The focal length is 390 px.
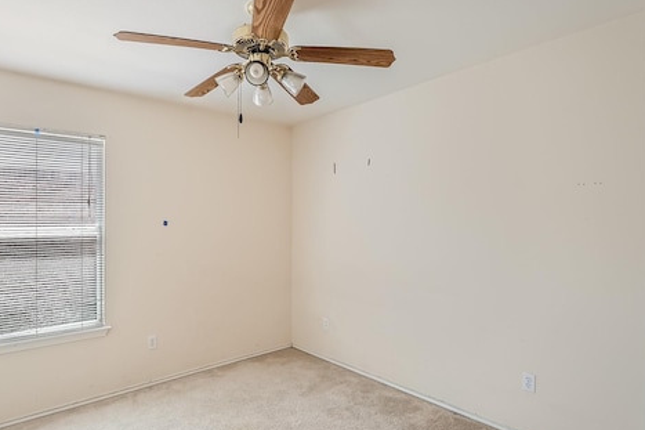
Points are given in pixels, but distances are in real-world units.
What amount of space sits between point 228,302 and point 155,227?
102 cm

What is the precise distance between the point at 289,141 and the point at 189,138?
1132mm

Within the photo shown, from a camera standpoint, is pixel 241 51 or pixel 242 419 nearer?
pixel 241 51

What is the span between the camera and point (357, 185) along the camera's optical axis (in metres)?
3.55

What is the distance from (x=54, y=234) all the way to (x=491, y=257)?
10.0ft

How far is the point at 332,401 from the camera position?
2.95 metres

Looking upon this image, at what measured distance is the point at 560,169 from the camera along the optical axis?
2.38 meters

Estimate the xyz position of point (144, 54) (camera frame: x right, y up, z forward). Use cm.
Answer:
(-111, 99, 233)

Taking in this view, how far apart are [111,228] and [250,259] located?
1356 millimetres

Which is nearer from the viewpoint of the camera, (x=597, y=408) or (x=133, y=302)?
(x=597, y=408)

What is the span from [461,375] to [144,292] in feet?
8.30

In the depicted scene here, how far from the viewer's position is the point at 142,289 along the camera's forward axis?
3145mm

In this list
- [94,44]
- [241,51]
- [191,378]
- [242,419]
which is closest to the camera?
[241,51]

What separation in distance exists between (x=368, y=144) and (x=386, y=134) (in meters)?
0.21

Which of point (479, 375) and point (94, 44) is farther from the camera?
point (479, 375)

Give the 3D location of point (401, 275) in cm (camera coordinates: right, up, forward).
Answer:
(62, -49, 320)

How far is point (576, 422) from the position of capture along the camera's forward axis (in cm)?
230

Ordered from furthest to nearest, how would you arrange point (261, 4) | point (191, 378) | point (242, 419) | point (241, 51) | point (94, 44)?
point (191, 378) > point (242, 419) > point (94, 44) > point (241, 51) > point (261, 4)

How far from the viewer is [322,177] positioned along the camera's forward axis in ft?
12.7

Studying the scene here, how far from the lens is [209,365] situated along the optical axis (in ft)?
11.7

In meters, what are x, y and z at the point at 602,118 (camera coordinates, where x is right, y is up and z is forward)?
(1.51, 0.52, 2.21)

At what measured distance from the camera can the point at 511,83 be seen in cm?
256

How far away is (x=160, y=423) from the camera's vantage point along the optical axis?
8.40 feet
